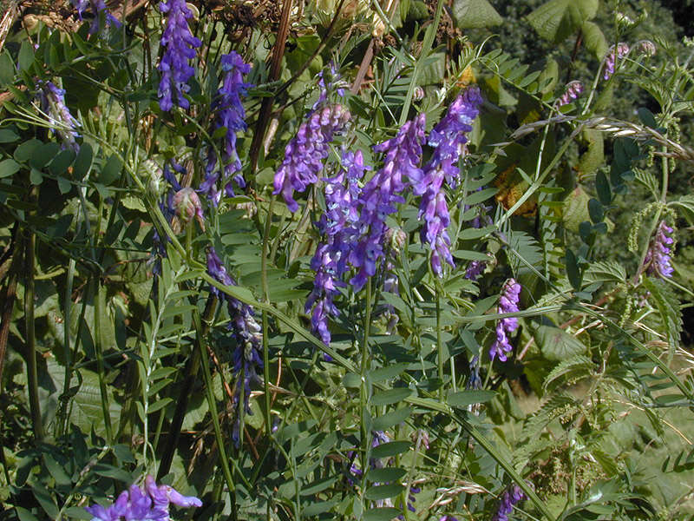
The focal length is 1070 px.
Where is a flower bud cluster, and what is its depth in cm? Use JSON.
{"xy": [240, 336], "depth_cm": 43.3}
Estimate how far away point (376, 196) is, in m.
0.390
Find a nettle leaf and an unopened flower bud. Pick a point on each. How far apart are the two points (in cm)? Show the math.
Nettle leaf: pixel (666, 308), depth ≈ 40.6 cm
Unopened flower bud: pixel (186, 209), depth ≈ 37.9 cm
Difference across the image ≈ 18.2 cm
Depth difference = 40.6 - 37.9 = 2.7 cm
Straight-line distance = √(difference across the image² + depth difference²) = √(18.2² + 2.7²) = 18.4 cm
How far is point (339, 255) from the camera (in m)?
0.425
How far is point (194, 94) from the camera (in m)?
0.437
